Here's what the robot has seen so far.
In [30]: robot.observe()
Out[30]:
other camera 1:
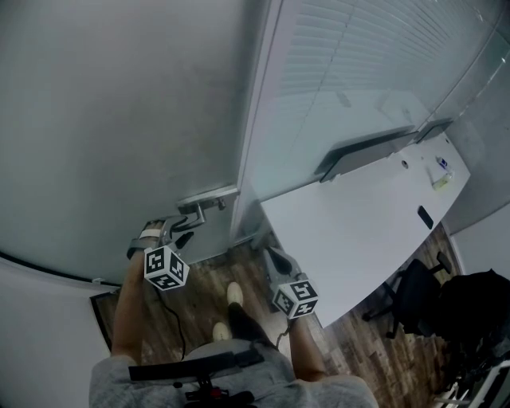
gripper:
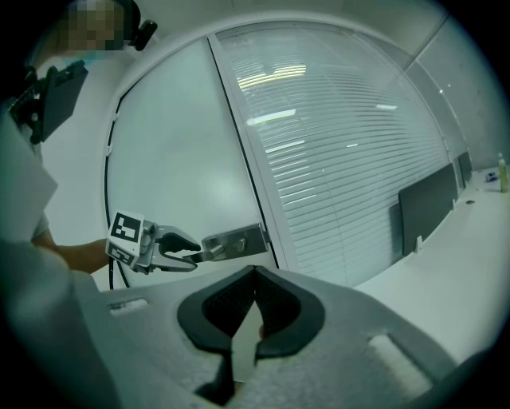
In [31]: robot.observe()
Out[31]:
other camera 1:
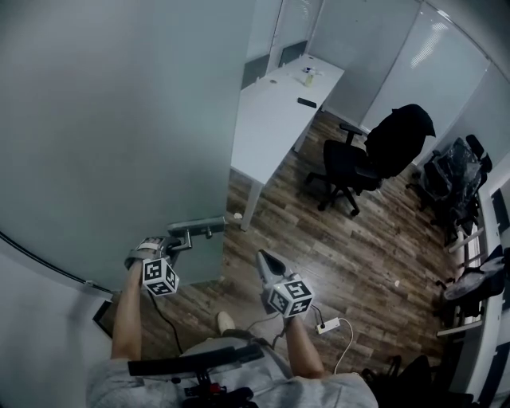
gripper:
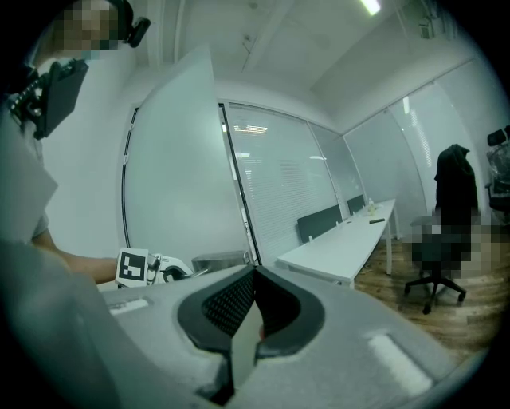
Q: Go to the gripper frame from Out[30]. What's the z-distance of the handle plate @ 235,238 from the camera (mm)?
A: 275
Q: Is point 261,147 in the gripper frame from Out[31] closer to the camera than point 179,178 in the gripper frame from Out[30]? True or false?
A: false
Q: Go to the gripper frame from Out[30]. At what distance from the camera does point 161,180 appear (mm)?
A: 375
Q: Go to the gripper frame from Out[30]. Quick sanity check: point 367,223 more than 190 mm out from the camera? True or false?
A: true
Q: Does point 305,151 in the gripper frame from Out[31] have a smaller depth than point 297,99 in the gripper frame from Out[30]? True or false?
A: false
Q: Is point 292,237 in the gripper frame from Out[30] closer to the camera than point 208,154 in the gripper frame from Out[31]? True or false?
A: true
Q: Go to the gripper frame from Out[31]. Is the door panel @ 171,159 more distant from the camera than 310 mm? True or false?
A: true
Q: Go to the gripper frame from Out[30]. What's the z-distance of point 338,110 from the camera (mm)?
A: 304
